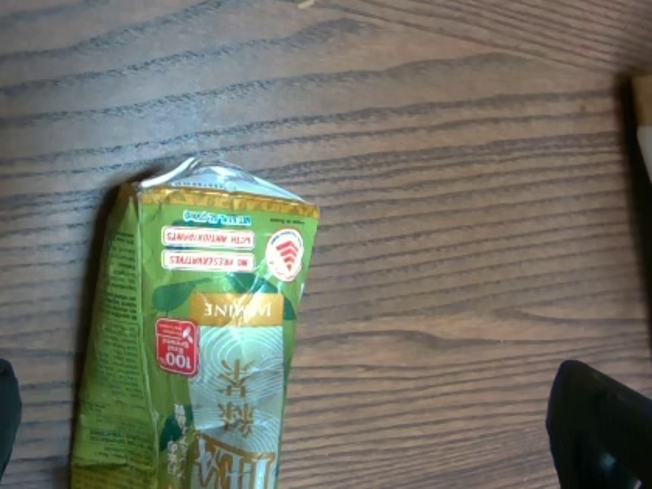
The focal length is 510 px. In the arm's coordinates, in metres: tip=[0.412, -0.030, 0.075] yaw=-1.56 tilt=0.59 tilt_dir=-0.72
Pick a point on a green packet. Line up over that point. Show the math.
Green packet: at (208, 241)
Going straight down, the gripper lands at: (210, 337)
Gap right in the picture ≈ -0.001 m
Gap up in the picture ≈ 0.025 m
Picture right, in the arm's axes = (cos(yaw), sin(yaw)) = (cos(-1.56), sin(-1.56)) = (0.011, -1.000)
Picture up, in the arm's axes = (-sin(yaw), cos(yaw)) = (1.000, 0.011)
Move = gap right * picture right + gap up * picture up = -0.001 * (0.011, -1.000) + 0.025 * (1.000, 0.011) = (0.025, 0.001) m
Goal = tip + move = (0.412, -0.030) + (0.025, 0.001) = (0.437, -0.029) m
Length of the move = sqrt(0.025^2 + 0.001^2) = 0.025 m
Already lined up (within 0.02 m)? 0.025 >= 0.02, so no
